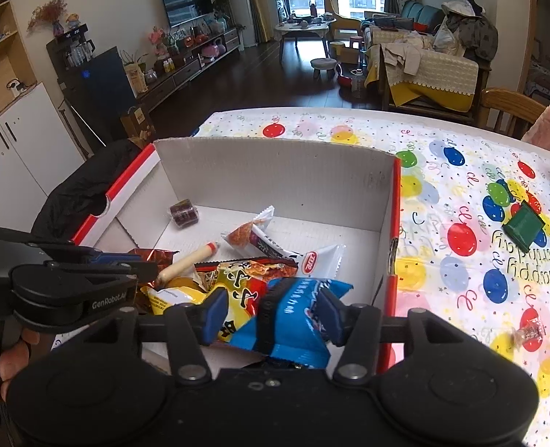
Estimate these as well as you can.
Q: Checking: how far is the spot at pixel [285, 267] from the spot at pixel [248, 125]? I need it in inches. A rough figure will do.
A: approximately 14 inches
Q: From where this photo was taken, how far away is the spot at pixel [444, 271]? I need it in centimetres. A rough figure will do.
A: approximately 25 centimetres
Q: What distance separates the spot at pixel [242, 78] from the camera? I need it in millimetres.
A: approximately 2770 millimetres
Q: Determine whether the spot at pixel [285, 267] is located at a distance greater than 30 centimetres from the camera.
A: no
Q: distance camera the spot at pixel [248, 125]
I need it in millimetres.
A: approximately 500 millimetres
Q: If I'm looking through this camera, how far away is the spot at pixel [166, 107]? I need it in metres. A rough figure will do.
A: approximately 2.50 metres
